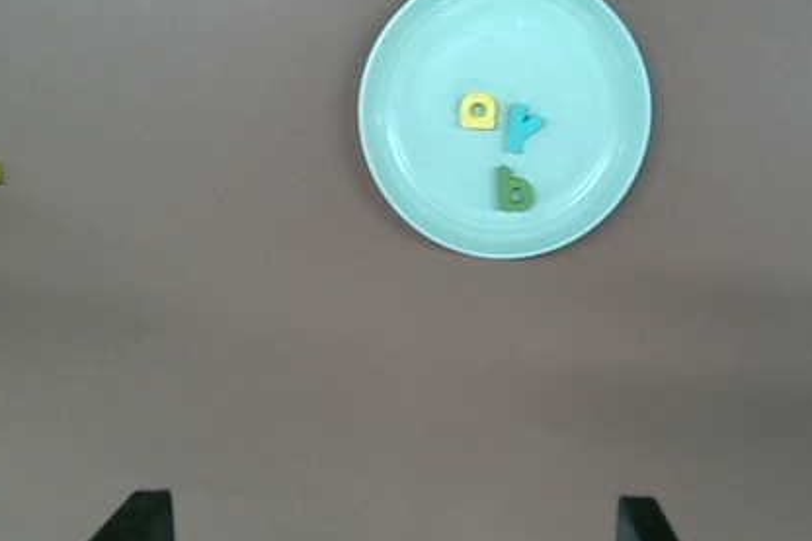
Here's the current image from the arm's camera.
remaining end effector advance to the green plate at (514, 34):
14.9 in
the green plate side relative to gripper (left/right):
Right
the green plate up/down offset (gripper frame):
6.2 in up
